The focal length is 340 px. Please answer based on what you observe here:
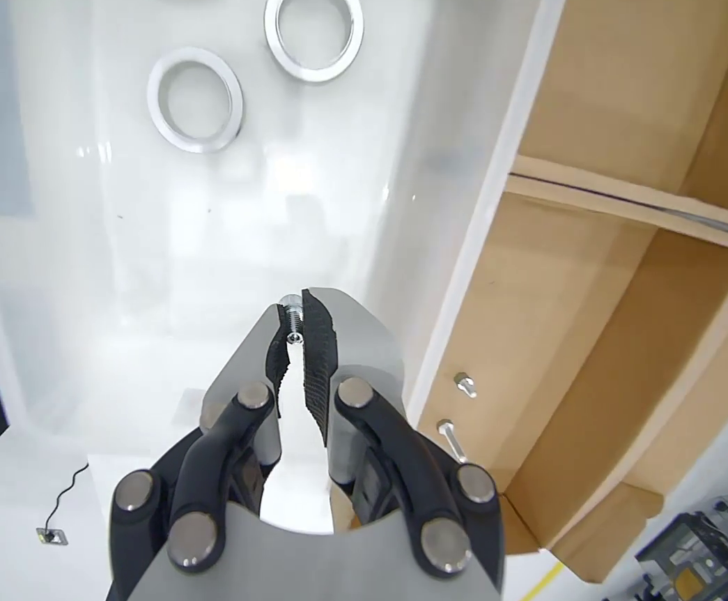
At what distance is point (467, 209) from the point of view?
14.2 cm

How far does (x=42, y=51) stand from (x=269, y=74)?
0.101m

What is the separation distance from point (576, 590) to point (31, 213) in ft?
11.544

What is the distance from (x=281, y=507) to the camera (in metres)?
0.333

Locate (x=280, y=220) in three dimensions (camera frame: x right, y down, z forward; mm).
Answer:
(-56, -51, 210)

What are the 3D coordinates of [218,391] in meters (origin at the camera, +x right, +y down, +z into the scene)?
(-0.041, 0.025, 0.087)

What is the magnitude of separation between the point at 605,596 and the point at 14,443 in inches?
154.93

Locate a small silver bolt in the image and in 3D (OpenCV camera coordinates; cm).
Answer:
(295, 316), at (-2.8, 0.6, 12.6)

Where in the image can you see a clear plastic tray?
[102,249]

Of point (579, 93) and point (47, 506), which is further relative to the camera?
point (47, 506)

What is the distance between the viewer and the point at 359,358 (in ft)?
0.325

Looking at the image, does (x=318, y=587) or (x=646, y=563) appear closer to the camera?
(x=318, y=587)

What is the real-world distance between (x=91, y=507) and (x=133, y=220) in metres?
1.652

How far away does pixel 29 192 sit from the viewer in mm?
124

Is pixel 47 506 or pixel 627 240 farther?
pixel 47 506

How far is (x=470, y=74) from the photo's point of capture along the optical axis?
0.481 ft

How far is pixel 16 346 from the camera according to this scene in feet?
0.399

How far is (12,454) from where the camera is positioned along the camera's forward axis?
1.011 meters

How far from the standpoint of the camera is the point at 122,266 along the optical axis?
19.8cm
